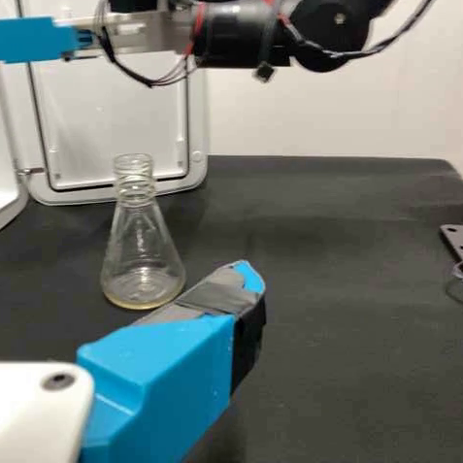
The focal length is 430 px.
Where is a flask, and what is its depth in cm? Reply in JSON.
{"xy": [144, 274], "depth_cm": 38.5}
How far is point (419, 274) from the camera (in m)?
0.437
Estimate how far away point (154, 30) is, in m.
0.347
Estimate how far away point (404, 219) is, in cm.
55.3
